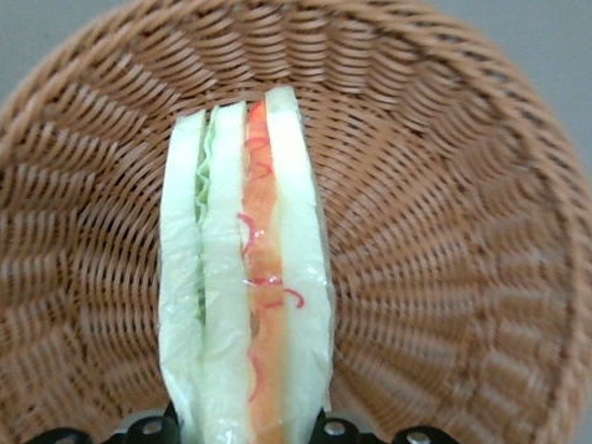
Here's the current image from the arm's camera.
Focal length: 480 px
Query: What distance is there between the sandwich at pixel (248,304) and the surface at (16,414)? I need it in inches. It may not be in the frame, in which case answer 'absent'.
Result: about 6.5 inches
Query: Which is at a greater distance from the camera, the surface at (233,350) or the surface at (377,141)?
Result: the surface at (377,141)
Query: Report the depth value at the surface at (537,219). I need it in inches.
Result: about 8.5 inches
